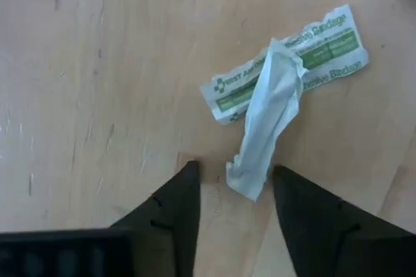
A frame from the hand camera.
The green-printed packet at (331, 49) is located 0.057m from the end effector's fingertips.
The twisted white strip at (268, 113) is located 0.029m from the end effector's fingertips.
